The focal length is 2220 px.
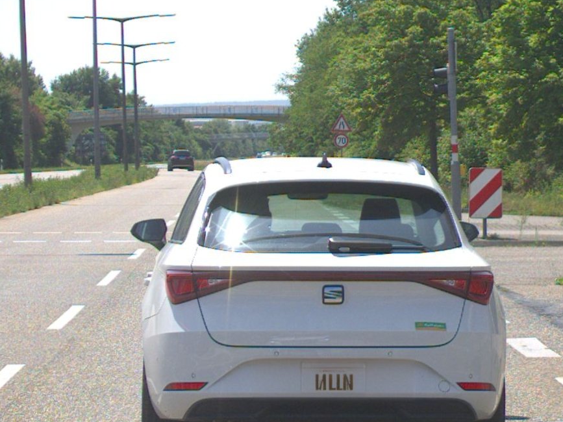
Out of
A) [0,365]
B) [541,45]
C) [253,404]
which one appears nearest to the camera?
[253,404]

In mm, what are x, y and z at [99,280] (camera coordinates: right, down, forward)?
(-2030, 766, 24881)

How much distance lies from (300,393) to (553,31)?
51.9m

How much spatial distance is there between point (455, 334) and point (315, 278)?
0.65m

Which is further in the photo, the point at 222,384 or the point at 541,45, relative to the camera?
the point at 541,45

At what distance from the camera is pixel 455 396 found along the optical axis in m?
9.60

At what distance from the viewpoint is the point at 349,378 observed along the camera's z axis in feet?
31.6

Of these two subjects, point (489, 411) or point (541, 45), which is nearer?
point (489, 411)

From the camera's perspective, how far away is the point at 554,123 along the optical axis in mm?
59549

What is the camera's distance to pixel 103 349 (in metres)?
16.5

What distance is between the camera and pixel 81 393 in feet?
45.1

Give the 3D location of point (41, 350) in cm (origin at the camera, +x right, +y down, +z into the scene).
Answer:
(-176, 102, 1643)

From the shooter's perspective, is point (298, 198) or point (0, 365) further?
point (0, 365)

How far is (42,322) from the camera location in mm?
19006

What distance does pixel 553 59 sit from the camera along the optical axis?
5894 centimetres

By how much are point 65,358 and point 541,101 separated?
44806 mm

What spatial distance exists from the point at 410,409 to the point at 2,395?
453 centimetres

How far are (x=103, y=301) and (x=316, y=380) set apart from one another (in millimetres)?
12109

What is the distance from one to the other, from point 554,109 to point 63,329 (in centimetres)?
4204

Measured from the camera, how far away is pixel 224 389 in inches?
378

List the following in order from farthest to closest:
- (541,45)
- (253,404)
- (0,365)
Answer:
(541,45) → (0,365) → (253,404)

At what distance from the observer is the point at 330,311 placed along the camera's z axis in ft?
31.6

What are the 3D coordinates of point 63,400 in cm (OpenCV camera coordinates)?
(-129, 112, 1326)
